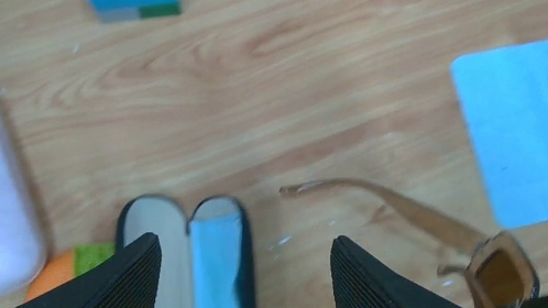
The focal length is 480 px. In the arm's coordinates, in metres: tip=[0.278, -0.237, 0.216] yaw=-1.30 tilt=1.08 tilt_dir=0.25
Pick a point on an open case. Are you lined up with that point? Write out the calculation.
Open case: pixel (181, 246)
Spot straight below the gripper: (235, 265)
Error right in the image ≈ -0.039 m
Error up in the image ≈ 0.014 m
Image right, in the arm's axes = (cos(yaw), sin(yaw)) = (cos(-1.30), sin(-1.30)) = (0.267, -0.964)
Image up, in the arm's axes = (-sin(yaw), cos(yaw)) = (0.964, 0.267)
Move = error right · image right + error up · image up = -0.039 · (0.267, -0.964) + 0.014 · (0.964, 0.267) = (0.003, 0.041) m
Target = tip + move = (0.278, -0.237) + (0.003, 0.041) = (0.281, -0.196) m
Length of the move = √(0.003² + 0.041²) = 0.041 m
Lined up (within 0.02 m)? 0.041 ≥ 0.02, so no
